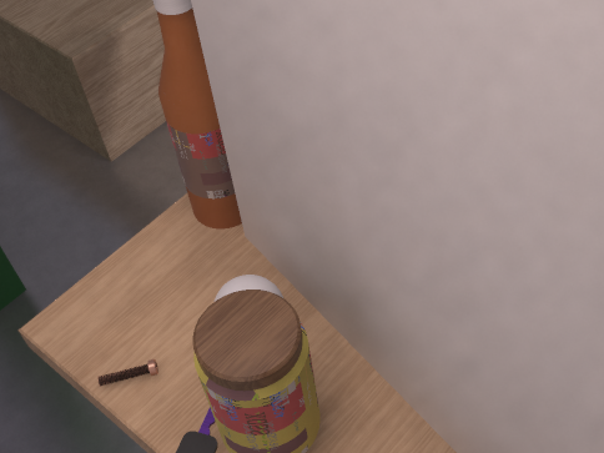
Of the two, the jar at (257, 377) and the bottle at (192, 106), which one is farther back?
bottle

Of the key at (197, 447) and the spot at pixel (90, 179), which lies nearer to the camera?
key at (197, 447)

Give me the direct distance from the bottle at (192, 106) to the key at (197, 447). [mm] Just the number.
252

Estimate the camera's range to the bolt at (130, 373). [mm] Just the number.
619

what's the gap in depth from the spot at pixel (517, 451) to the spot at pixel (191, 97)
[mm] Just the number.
132

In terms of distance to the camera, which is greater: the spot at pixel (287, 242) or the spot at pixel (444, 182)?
spot at pixel (287, 242)

